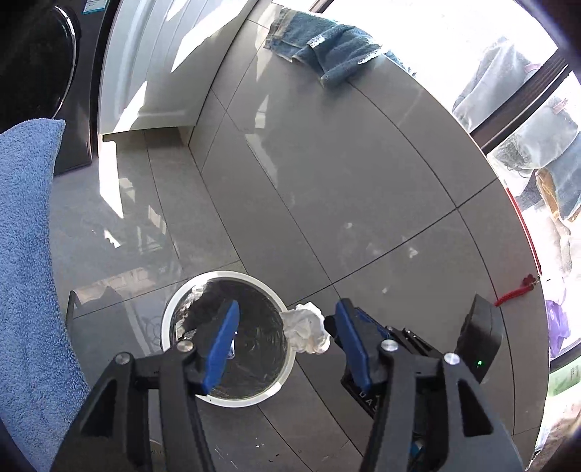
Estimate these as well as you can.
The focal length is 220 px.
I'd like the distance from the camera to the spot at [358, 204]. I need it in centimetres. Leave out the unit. 38.0
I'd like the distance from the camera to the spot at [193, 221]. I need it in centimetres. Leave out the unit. 71.5
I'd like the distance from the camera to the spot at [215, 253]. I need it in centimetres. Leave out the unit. 70.8
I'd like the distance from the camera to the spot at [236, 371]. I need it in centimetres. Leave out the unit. 44.4
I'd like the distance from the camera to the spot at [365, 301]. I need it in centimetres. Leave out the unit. 42.4
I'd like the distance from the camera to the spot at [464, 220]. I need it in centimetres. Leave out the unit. 25.1
